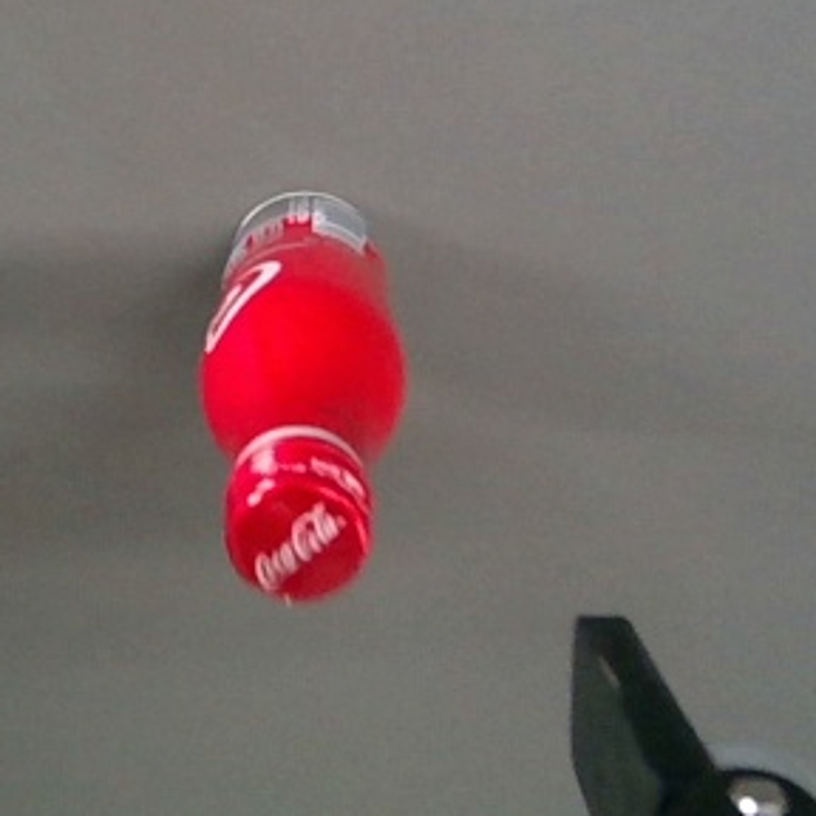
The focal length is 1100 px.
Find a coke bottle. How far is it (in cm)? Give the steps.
Location: (304, 375)
Opposite edges: (202, 396), (400, 396)
Apparent span = 400 - 202 = 198 px
Real span ≈ 4.2 cm
Depth = focal length · real span / apparent span = 1100 · 4.2 / 198 = 23.3 cm
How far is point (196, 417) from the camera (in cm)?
38.0
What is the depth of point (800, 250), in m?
0.367
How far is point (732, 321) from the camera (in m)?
0.373
